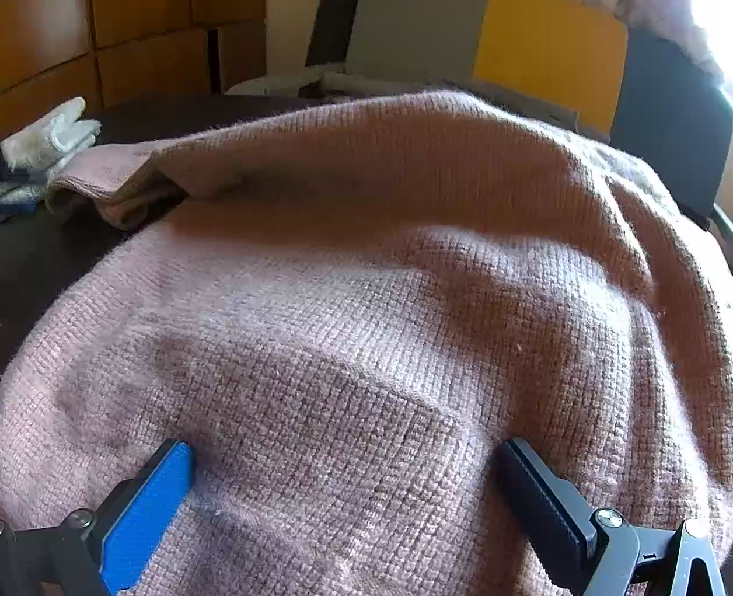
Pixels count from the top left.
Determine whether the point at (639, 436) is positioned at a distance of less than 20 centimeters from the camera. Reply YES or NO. YES
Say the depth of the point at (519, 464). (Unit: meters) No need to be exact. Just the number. 0.09
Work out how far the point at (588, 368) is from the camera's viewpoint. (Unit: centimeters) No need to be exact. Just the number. 10
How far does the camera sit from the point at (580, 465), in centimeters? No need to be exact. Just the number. 9
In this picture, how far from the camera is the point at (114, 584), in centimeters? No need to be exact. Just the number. 4
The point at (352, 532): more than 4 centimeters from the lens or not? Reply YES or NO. YES
